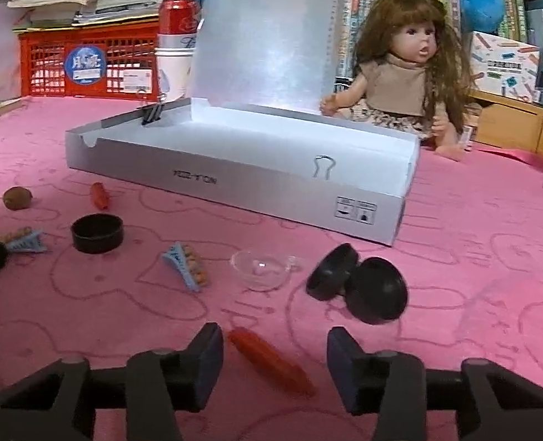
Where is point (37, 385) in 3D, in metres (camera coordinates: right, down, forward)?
(-0.050, 0.034, 0.072)

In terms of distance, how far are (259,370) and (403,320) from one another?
84mm

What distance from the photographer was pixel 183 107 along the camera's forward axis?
1.719ft

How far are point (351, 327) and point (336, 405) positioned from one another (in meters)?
0.052

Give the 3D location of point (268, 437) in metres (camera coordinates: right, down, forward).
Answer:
(-0.001, 0.080, 0.137)

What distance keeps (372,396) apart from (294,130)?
1.431 feet

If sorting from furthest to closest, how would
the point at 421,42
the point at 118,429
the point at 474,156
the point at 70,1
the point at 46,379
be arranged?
the point at 70,1 > the point at 474,156 > the point at 421,42 > the point at 118,429 > the point at 46,379

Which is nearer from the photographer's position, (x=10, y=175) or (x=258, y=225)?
(x=258, y=225)

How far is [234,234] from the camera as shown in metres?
0.271

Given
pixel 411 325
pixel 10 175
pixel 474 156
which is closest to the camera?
pixel 411 325

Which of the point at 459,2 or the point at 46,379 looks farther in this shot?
the point at 459,2

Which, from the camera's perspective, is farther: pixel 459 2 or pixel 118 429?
pixel 459 2

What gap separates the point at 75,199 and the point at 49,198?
0.083ft

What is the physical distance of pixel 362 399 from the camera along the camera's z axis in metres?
0.089

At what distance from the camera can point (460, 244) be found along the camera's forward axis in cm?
29.0

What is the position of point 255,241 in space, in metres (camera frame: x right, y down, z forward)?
(-0.010, 0.014, 0.265)

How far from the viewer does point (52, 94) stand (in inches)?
29.61

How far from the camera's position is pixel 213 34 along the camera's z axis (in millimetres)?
606

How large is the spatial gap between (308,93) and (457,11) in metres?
0.303

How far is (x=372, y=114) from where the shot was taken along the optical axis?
1.929 feet

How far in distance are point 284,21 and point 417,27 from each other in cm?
21.2

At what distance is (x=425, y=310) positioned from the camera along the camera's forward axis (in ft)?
0.699

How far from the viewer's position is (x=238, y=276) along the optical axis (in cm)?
22.8
